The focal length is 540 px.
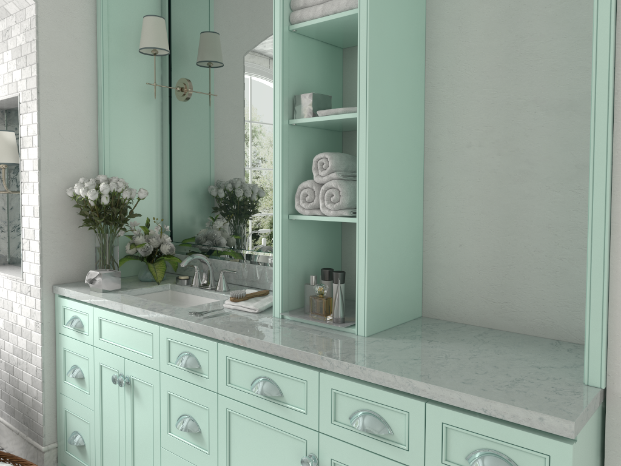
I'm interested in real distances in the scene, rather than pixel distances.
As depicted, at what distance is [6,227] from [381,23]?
10.1ft

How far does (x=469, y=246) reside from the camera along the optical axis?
2.25 metres

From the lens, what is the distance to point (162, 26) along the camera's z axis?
10.6 ft

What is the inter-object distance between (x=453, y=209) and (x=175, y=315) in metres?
1.31

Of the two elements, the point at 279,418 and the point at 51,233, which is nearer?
the point at 279,418

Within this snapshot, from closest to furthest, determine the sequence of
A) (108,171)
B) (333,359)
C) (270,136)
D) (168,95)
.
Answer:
1. (333,359)
2. (270,136)
3. (108,171)
4. (168,95)

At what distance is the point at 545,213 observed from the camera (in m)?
2.04

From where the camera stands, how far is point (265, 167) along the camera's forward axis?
9.84ft

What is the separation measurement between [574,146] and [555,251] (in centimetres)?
40

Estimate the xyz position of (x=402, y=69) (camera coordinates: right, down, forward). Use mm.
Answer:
(377, -578, 2206)

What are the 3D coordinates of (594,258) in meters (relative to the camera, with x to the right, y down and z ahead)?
(0.81, 0.14, 1.54)

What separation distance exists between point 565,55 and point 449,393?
51.3 inches

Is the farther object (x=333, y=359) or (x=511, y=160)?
(x=511, y=160)

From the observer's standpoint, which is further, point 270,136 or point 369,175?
point 270,136

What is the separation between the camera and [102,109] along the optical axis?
3.27 meters

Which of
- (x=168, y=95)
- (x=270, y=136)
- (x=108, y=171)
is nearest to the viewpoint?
(x=270, y=136)

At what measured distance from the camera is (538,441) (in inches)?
54.4

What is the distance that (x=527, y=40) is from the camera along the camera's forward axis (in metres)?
2.07

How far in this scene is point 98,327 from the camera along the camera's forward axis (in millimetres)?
2810

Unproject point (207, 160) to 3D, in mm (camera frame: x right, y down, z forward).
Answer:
(-635, -308, 3317)

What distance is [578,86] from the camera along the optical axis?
1957 millimetres

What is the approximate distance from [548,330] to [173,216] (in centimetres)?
240

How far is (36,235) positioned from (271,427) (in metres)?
1.91
